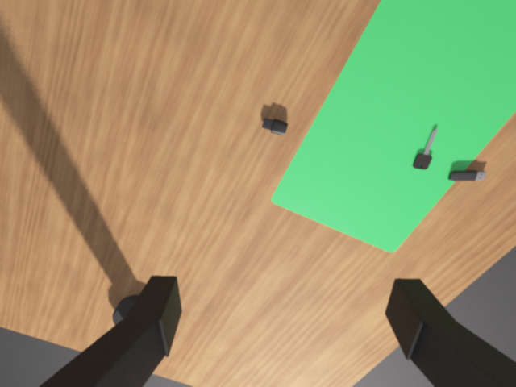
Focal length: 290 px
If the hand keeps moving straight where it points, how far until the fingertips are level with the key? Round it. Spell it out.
eleven inches
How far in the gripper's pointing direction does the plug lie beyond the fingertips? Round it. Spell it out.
eleven inches
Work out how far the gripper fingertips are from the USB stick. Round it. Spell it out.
eleven inches
